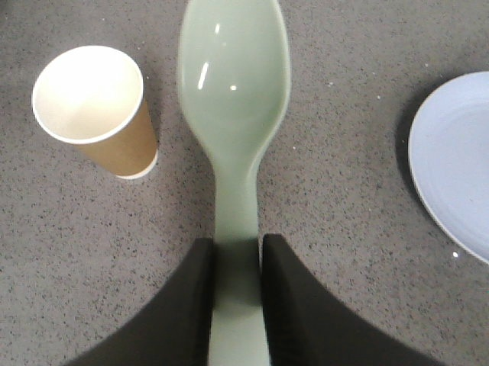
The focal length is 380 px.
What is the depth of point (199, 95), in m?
0.159
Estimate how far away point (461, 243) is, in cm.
36.3
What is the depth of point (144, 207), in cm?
40.3
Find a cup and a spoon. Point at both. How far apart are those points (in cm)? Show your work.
Cup: at (89, 103), depth: about 36.8 cm
Spoon: at (233, 78), depth: about 15.9 cm
Offset across the image: about 14.5 cm
Depth offset = 36.8 - 15.9 = 20.9 cm
Total distance = sqrt(offset across the image^2 + depth offset^2) = sqrt(14.5^2 + 20.9^2) = 25.4 cm
